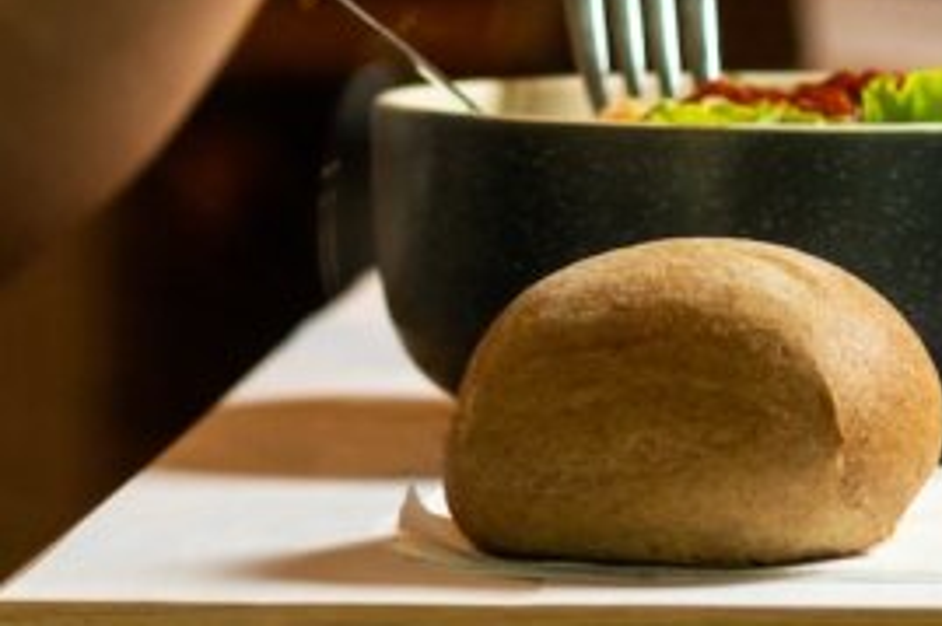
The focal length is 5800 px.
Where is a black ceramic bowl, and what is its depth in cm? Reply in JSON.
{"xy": [856, 197], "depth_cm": 104.3}
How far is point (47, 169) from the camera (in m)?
1.376
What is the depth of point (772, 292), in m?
0.959
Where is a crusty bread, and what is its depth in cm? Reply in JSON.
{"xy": [695, 410], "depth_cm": 94.2}
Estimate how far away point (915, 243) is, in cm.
104.3
